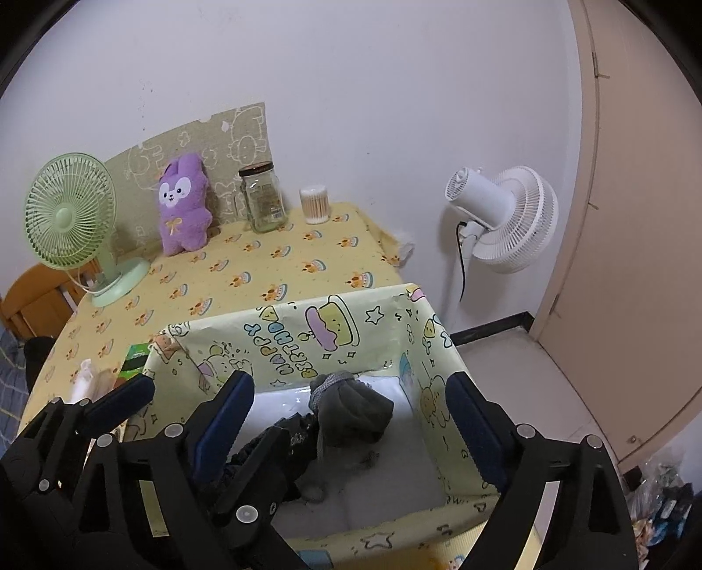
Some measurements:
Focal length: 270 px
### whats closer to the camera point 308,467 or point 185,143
point 308,467

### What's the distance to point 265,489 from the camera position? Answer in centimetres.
7.1 centimetres

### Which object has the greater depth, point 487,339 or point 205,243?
point 487,339

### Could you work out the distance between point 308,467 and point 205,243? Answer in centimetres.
51.5 centimetres

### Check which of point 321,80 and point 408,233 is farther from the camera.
point 408,233

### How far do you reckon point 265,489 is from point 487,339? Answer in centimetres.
131.5 centimetres

